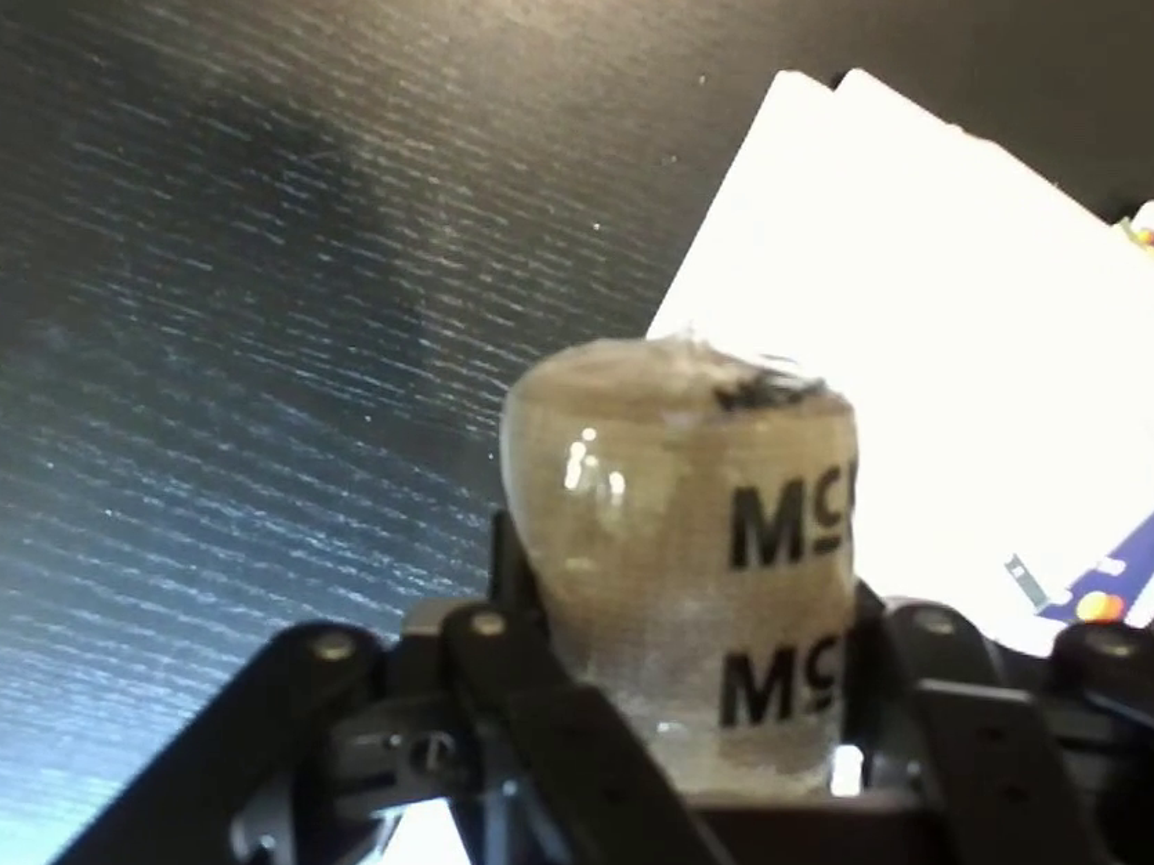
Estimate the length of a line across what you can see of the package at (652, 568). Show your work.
True size ≈ 4.4 cm
Edge pixels: (528, 570), (853, 567)
Size in the image = sqrt((853 - 528)^2 + (570 - 567)^2) = 325 px
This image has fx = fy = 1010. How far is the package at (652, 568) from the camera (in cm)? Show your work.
Depth = focal length * true size / size in the image = 1010 * 4.4 / 325 = 13.7 cm
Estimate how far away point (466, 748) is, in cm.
12.0
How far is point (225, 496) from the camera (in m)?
0.278
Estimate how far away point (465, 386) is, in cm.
27.6
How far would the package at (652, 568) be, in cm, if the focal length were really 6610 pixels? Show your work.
Depth = focal length * true size / size in the image = 6610 * 4.4 / 325 = 89.5 cm
